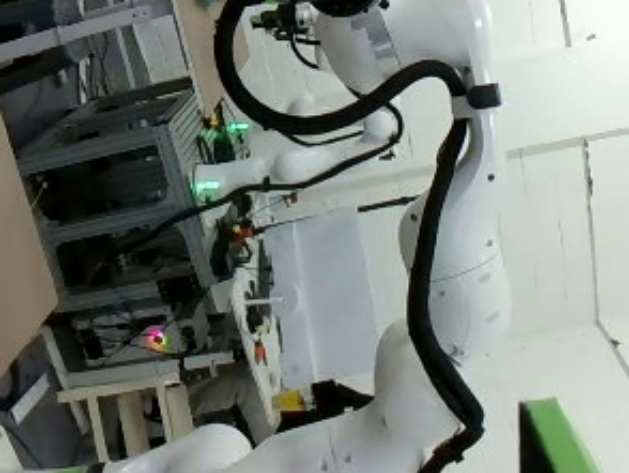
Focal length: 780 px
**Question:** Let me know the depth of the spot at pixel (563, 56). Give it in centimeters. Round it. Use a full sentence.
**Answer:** The spot at pixel (563, 56) has a depth from the camera of 393 cm.

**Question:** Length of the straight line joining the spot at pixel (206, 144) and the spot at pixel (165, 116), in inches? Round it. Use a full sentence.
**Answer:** From the spot at pixel (206, 144) to the spot at pixel (165, 116) it is 8 in.

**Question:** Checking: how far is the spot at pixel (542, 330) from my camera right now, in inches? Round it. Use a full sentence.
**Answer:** From the viewpoint of this photo, the spot at pixel (542, 330) is 179 in away.

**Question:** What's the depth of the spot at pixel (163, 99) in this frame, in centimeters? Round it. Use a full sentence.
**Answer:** The spot at pixel (163, 99) is at a depth of 274 cm.

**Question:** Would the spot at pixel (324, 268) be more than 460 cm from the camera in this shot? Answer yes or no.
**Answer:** no

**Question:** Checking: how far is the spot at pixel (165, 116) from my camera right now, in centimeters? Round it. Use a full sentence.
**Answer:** The spot at pixel (165, 116) has a depth from the camera of 251 cm.

